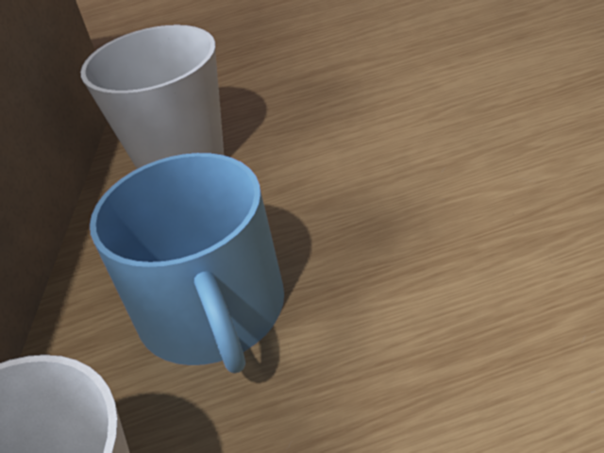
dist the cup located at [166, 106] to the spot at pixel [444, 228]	19.2 cm
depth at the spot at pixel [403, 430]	31.7 cm
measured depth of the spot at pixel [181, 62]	49.3 cm
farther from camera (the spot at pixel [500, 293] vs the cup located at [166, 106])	the cup located at [166, 106]
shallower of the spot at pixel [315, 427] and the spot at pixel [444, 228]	the spot at pixel [315, 427]
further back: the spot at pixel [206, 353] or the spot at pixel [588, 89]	the spot at pixel [588, 89]
